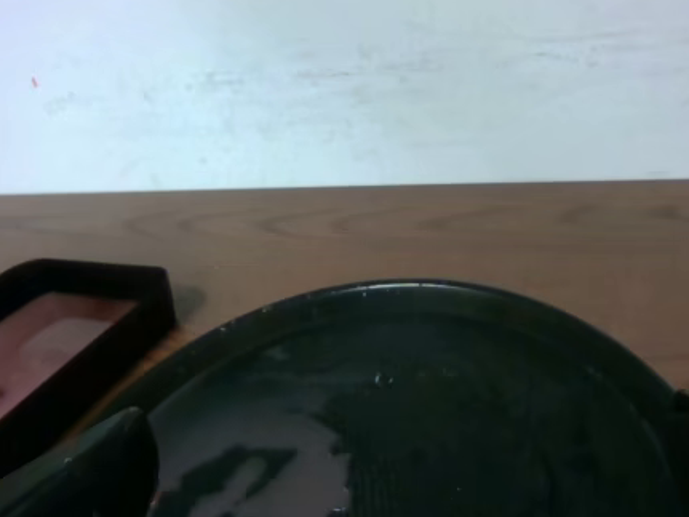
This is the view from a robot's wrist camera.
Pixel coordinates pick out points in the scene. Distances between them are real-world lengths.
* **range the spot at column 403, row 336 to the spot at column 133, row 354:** 20.7 centimetres.
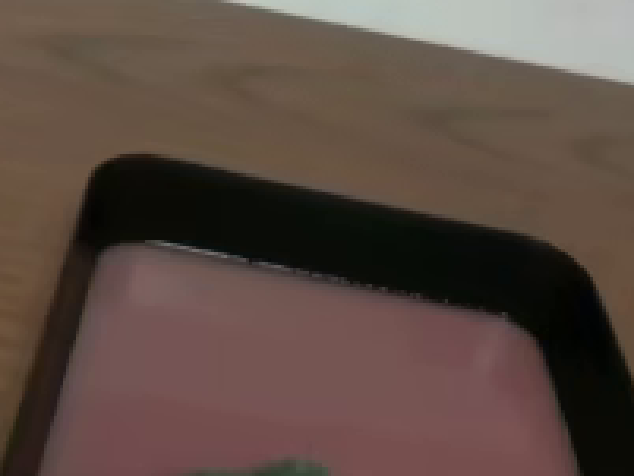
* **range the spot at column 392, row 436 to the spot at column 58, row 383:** 10.9 centimetres.
